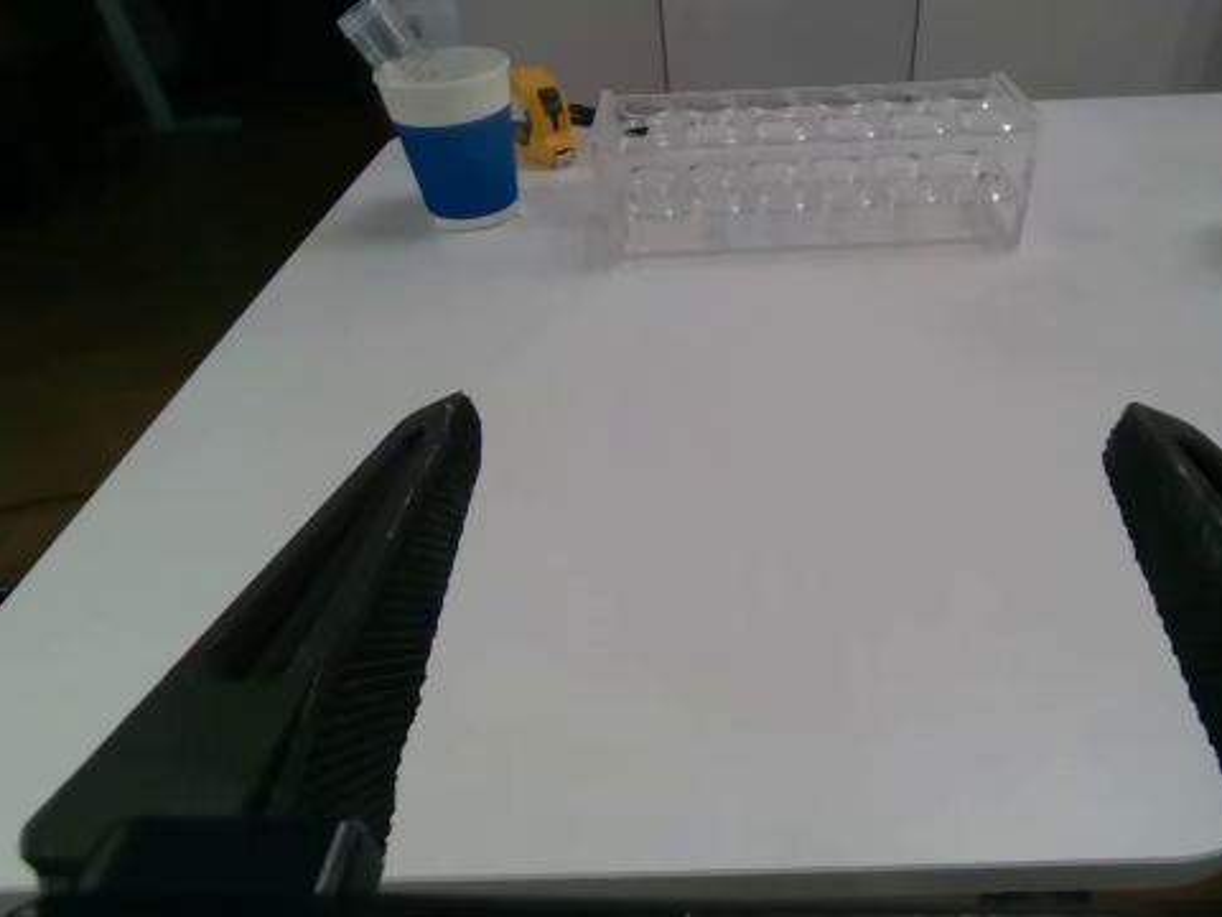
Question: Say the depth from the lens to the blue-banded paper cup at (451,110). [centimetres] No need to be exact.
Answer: 47 centimetres

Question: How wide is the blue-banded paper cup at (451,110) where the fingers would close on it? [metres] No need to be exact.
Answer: 0.06 metres

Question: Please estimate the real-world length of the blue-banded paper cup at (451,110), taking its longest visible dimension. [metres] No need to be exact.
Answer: 0.11 metres

